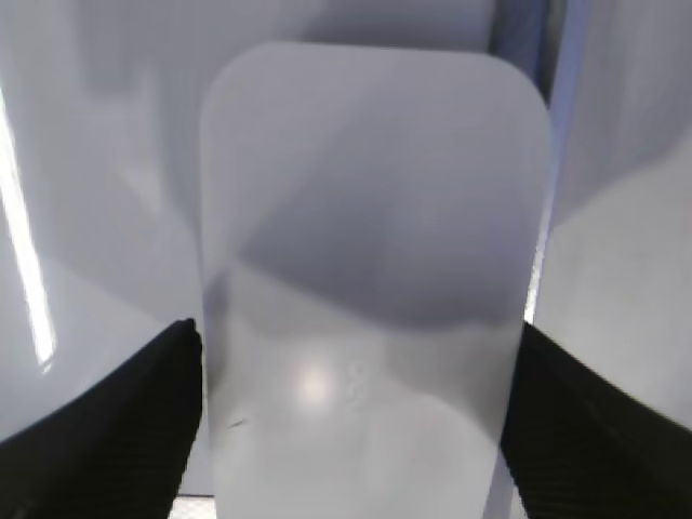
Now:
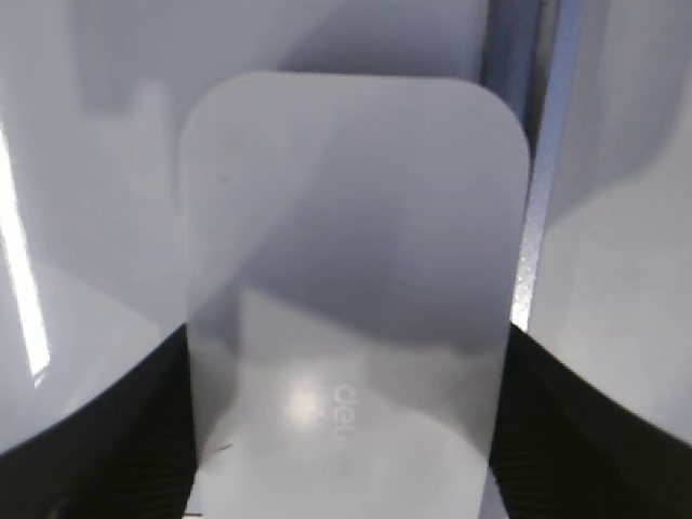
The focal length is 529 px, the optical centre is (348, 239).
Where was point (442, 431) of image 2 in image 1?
[455, 411]
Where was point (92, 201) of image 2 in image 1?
[96, 185]
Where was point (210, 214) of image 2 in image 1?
[217, 192]
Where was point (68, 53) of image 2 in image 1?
[70, 33]
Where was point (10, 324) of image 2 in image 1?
[15, 312]
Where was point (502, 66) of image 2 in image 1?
[512, 40]
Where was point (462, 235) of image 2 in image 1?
[474, 210]
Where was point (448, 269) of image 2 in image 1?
[460, 246]
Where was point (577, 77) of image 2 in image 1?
[588, 51]
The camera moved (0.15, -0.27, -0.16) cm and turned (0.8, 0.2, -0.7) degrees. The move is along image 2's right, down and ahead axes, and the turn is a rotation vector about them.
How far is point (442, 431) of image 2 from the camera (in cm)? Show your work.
Same point in image 1: (455, 411)
Lens distortion: small
With the camera's turn undone = (455, 411) rotated by (-0.8, -0.2, 0.7) degrees = (451, 420)
Parallax in y = 420 - 431 = -11 px
Pixels from centre = 420 - 239 = 181 px
Depth = (focal length * move down - pixels from centre * move ahead) / parallax = (529 * (-0.27) - 181 * (-0.16)) / (-11) = (-142.83 - (-28.96)) / (-11) = -113.87 / (-11) = 10.4 cm
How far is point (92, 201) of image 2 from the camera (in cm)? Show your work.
Same point in image 1: (96, 185)
Lens distortion: small
With the camera's turn undone = (96, 185) rotated by (-0.8, -0.2, 0.7) degrees = (95, 189)
Parallax in y = 189 - 201 = -12 px
Pixels from centre = 189 - 239 = -50 px
Depth = (focal length * move down - pixels from centre * move ahead) / parallax = (529 * (-0.27) - (-50) * (-0.16)) / (-12) = (-142.83 - 8) / (-12) = -150.83 / (-12) = 12.6 cm
